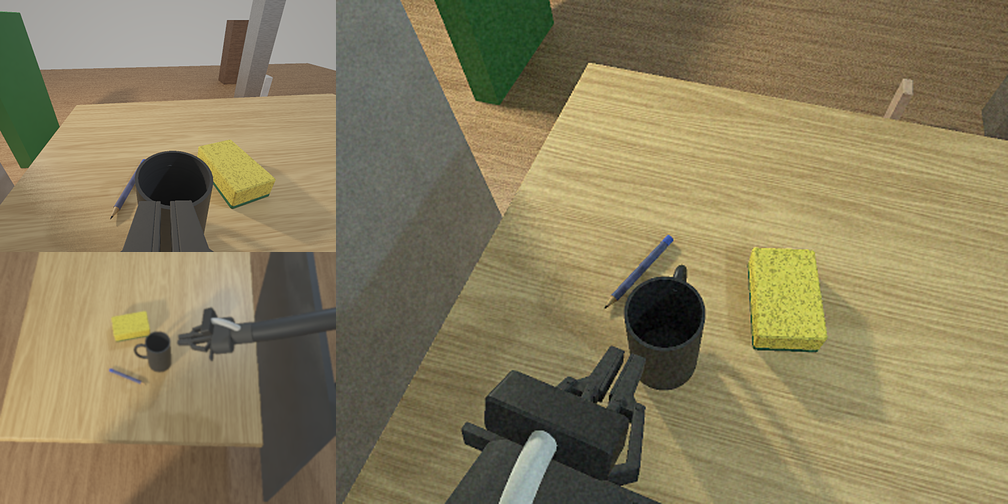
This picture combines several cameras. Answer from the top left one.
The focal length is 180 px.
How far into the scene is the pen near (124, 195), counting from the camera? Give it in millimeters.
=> 270 millimeters.
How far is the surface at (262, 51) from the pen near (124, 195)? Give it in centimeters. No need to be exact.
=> 168 centimeters.
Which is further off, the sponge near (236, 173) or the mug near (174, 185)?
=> The sponge.
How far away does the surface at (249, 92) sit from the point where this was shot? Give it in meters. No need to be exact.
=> 1.70 meters.
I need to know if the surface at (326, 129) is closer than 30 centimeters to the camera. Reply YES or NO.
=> NO.
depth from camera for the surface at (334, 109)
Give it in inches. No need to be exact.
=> 22 inches.
